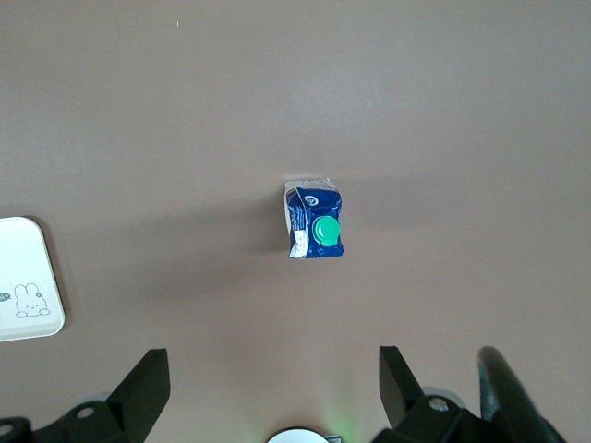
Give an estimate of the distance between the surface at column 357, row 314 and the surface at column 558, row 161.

About 0.435 meters.

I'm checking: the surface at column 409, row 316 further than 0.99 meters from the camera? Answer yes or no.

No.

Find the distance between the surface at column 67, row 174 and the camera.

About 0.591 meters.

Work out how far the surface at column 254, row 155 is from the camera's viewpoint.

About 0.593 meters.

